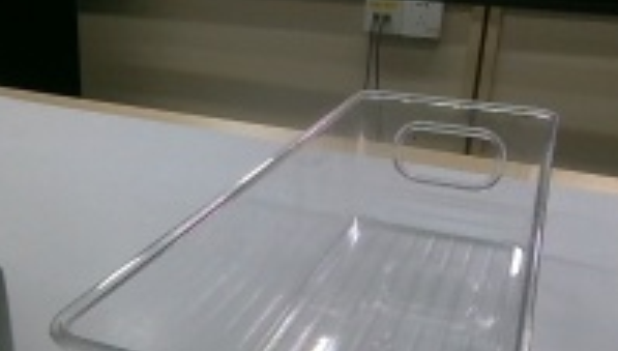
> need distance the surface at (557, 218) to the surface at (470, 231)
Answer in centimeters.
Looks like 6.5 cm.
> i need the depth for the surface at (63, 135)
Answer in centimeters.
51.7 cm, roughly.
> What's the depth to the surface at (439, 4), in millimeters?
Looks like 1500 mm.
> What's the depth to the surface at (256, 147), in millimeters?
I'd estimate 501 mm.
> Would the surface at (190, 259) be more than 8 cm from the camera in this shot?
Yes
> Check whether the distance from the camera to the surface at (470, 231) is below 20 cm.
No
